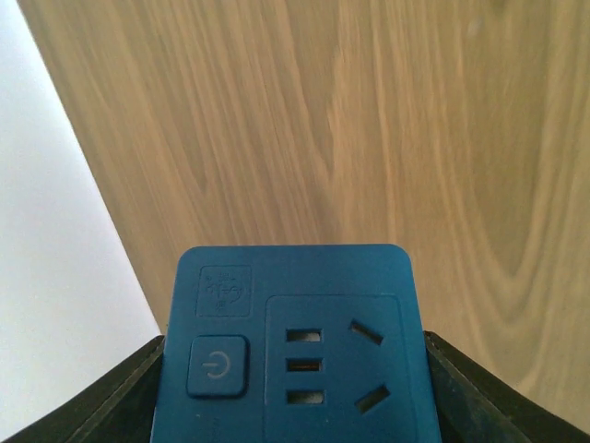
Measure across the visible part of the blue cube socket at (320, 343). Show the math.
Real size ≈ 5.7 cm
Opposite edges: (166, 343), (423, 343)
Size in the image = 423 - 166 = 257 px
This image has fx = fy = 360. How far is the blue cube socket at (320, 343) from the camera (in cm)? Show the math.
Depth = focal length × real size / size in the image = 360 × 5.7 / 257 = 8.0 cm
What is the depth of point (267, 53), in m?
0.164
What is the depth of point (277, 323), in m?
0.082
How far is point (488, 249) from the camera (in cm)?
14.8
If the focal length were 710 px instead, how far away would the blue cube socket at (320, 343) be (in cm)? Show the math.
Depth = focal length × real size / size in the image = 710 × 5.7 / 257 = 15.7 cm
